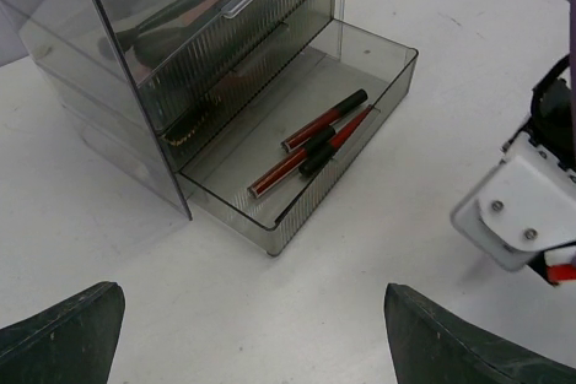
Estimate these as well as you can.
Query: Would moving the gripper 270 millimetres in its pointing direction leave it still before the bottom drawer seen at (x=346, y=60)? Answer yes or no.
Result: Yes
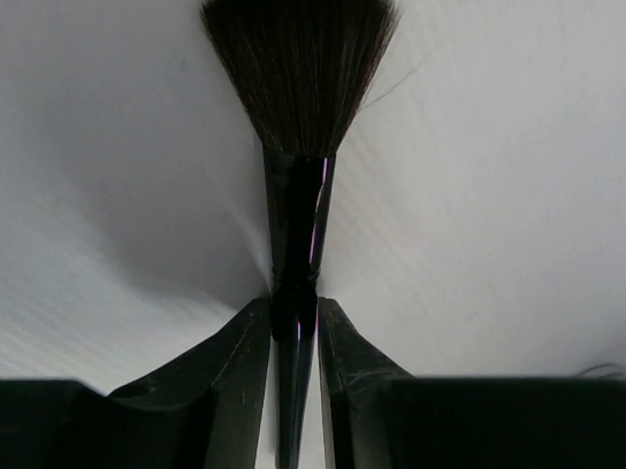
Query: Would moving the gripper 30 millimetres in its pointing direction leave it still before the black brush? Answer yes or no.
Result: No
